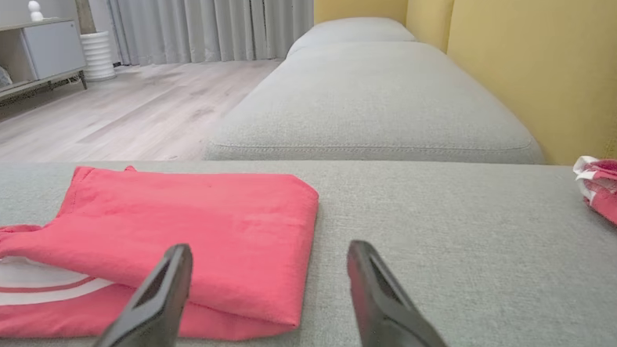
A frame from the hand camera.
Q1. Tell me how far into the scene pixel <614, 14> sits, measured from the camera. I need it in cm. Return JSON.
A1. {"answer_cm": 53.7}

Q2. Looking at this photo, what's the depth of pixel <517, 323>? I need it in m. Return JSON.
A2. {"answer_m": 0.214}

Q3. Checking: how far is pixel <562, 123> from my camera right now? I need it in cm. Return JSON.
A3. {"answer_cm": 61.9}

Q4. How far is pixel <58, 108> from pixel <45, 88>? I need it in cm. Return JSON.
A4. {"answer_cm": 74.5}

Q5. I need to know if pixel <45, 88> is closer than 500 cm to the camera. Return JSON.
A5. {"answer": true}

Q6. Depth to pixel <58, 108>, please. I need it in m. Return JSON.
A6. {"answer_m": 2.304}

